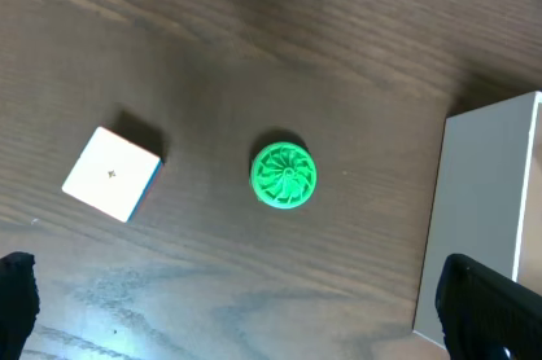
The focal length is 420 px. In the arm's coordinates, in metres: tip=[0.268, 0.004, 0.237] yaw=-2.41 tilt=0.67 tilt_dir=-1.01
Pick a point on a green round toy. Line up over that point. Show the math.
Green round toy: at (284, 172)
Spot straight below the gripper: (186, 229)
Offset right in the image ≈ 0.073 m
Offset up in the image ≈ 0.044 m
Image right, in the arm's axes = (cos(yaw), sin(yaw)) = (cos(-2.41), sin(-2.41)) = (-0.744, -0.668)
Image up, in the arm's axes = (-sin(yaw), cos(yaw)) = (0.668, -0.744)
Move = offset right × image right + offset up × image up = 0.073 × (-0.744, -0.668) + 0.044 × (0.668, -0.744) = (-0.025, -0.082) m
New position = tip + move = (0.268, 0.004) + (-0.025, -0.082) = (0.243, -0.078) m
Distance to move = √((-0.025)² + (-0.082)²) = 0.086 m
Lined up before moving (within 0.02 m)? 0.086 ≥ 0.02, so no
